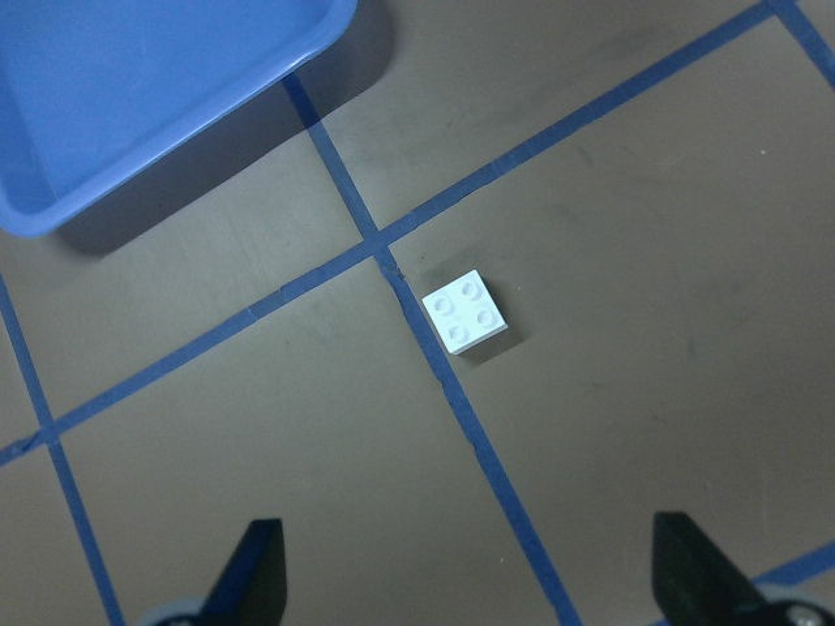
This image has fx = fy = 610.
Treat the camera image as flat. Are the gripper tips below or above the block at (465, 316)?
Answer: below
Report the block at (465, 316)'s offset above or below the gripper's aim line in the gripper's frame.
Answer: up by 4.0 centimetres
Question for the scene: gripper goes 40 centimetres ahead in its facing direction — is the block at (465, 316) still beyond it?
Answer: no
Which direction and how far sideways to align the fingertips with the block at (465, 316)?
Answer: right by 1.0 centimetres
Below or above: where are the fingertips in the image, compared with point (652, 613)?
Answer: above
